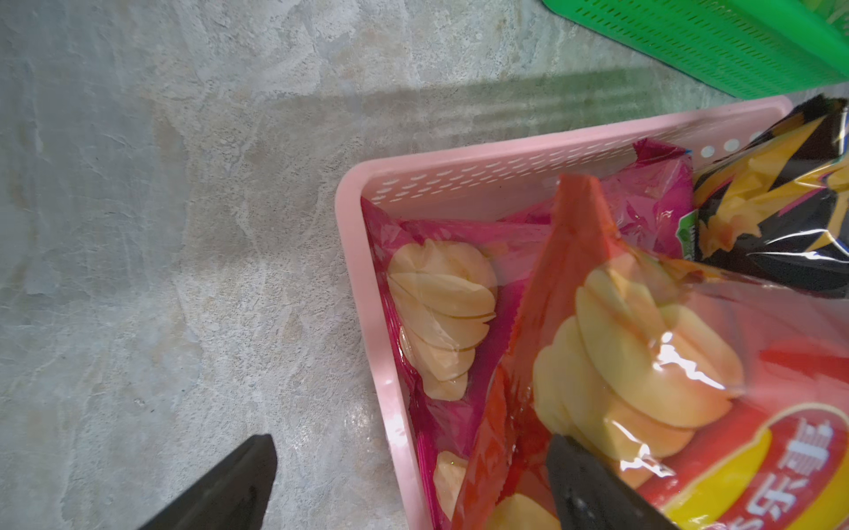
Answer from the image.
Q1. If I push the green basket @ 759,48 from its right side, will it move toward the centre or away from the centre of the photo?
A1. toward the centre

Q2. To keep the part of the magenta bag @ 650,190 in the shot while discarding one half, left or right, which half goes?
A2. left

